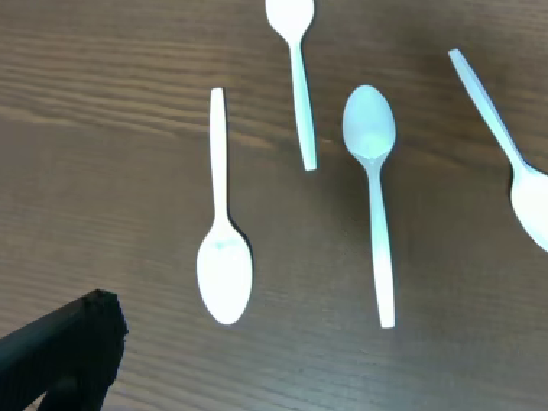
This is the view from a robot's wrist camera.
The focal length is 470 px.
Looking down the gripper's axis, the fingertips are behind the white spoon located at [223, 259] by 182 mm.
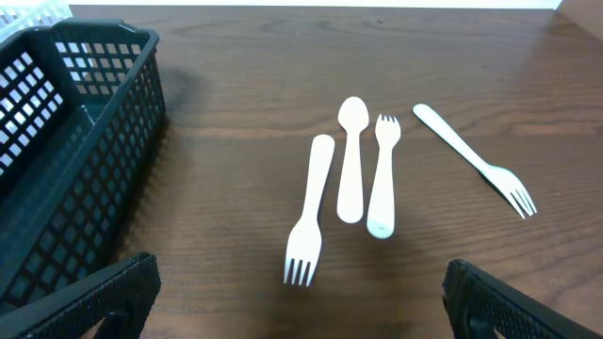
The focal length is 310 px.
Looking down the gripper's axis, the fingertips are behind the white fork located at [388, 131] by 244 mm.
